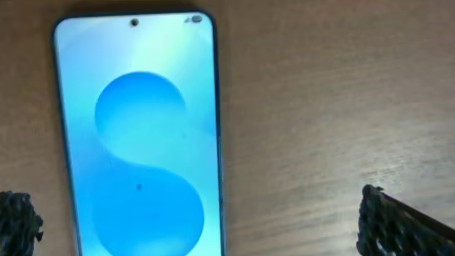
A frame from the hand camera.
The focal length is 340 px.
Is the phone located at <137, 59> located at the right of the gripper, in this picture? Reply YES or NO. NO.
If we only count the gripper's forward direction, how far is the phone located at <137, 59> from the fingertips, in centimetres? Approx. 8.0 cm.
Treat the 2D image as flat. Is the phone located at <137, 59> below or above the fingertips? Above.
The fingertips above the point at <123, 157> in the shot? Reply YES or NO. NO.
